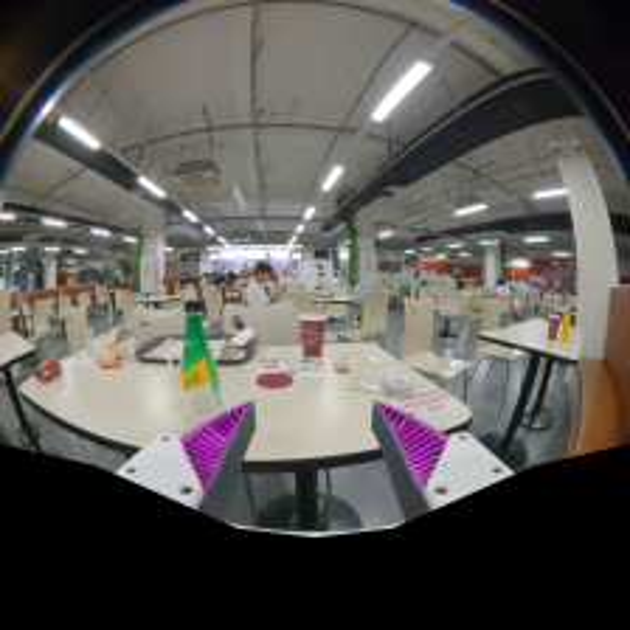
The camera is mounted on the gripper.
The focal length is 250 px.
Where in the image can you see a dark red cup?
313,333
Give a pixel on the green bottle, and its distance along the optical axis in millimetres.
198,350, 336 mm
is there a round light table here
yes
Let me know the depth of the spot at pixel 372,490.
Depth: 1019 mm.
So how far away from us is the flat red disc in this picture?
Roughly 595 mm.
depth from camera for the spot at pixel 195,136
I'd say 3008 mm.
